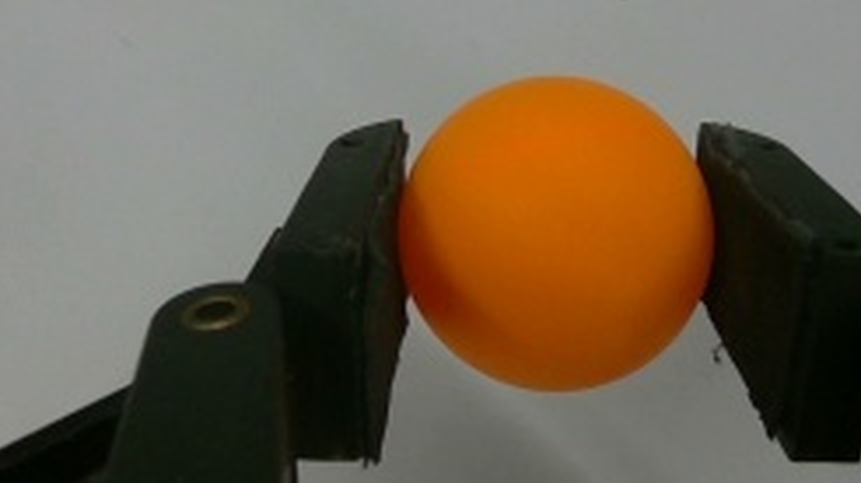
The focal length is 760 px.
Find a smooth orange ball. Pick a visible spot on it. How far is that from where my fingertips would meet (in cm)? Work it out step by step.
Where the fingertips would meet: pixel (549, 183), depth ≈ 11.2 cm
Smooth orange ball: pixel (554, 218), depth ≈ 7.6 cm
Ahead = object depth - fingertip depth = 7.6 - 11.2 = -3.6 cm
Right of the fingertips ≈ -0.2 cm
Down from the fingertips ≈ 0.1 cm
Straight-line distance = sqrt(ahead^2 + right^2 + down^2) = sqrt((-3.6)^2 + (-0.2)^2 + 0.1^2) = 3.6 cm
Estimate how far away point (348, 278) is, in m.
0.069
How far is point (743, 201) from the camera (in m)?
0.082
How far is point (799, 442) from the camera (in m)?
0.074
